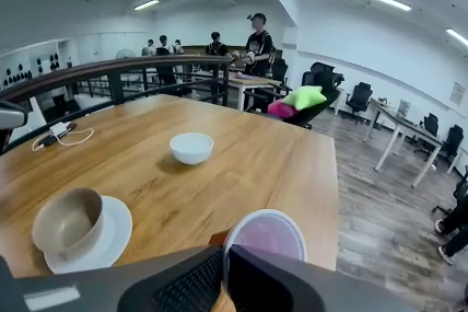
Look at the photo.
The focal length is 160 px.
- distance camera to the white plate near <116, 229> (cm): 22
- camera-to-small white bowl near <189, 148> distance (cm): 41
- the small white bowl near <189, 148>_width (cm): 10
